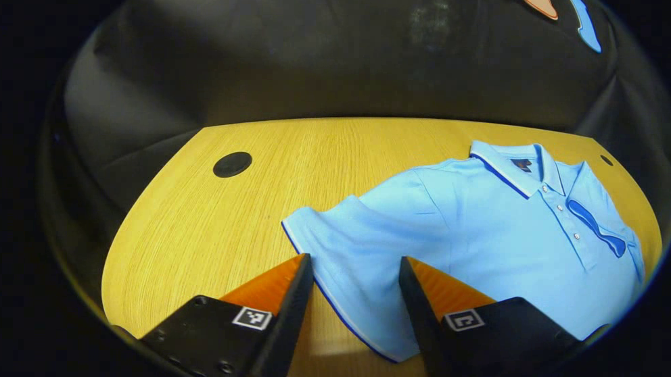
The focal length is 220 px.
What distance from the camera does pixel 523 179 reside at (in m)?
0.191

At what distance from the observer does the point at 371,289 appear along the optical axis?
13.8cm

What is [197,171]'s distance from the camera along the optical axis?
252mm

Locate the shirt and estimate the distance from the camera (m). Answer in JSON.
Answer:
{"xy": [501, 232], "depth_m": 0.153}

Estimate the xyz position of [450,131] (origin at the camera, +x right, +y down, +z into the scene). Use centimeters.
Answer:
(17.3, -9.8, 28.5)

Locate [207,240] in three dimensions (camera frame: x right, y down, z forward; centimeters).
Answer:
(-12.4, 5.7, 17.8)

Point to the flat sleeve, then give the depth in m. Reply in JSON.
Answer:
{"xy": [349, 253], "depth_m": 0.158}

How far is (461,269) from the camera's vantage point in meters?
0.139

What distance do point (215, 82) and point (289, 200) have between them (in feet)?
0.850

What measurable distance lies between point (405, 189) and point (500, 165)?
0.141m

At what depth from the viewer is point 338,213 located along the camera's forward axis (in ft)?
0.612

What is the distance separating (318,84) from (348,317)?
0.320 metres

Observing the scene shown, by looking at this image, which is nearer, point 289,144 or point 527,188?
point 527,188

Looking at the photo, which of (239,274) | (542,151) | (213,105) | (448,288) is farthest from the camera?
(213,105)

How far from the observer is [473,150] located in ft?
0.788

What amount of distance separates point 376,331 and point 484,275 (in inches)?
3.80

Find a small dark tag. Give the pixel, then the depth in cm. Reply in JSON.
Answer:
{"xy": [522, 165], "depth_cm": 21.5}

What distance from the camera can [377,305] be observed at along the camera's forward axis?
0.128 meters

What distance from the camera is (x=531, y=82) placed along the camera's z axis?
0.746 feet

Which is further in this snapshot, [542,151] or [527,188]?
[542,151]
